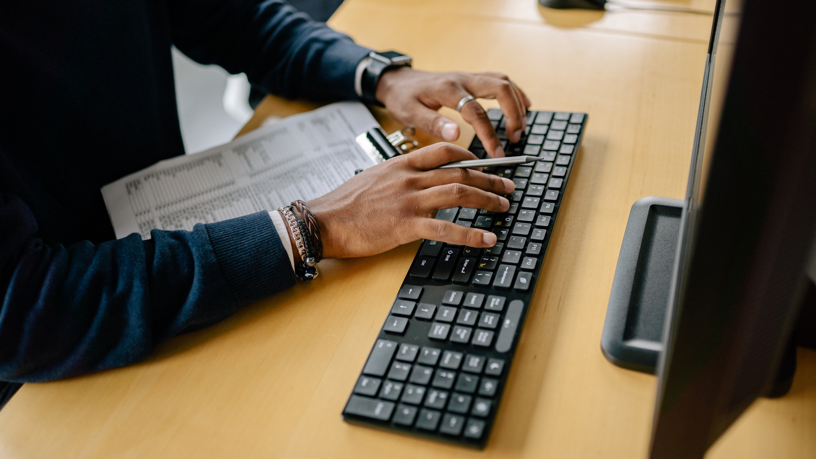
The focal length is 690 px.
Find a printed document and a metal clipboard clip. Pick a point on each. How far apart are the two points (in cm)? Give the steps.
Printed document: pixel (244, 173), depth ≈ 76.5 cm
Metal clipboard clip: pixel (386, 143), depth ≈ 74.7 cm
Gap across the image ≈ 16.2 cm
Depth gap = 76.5 - 74.7 = 1.8 cm
Distance = sqrt(gap across the image^2 + depth gap^2) = sqrt(16.2^2 + 1.8^2) = 16.3 cm
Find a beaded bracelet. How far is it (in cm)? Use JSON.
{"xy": [300, 246], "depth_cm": 63.2}
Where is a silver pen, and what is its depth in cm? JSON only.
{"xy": [490, 162], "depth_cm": 66.9}
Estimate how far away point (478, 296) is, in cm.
56.9
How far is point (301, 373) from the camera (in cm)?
56.1
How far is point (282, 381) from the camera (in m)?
0.557
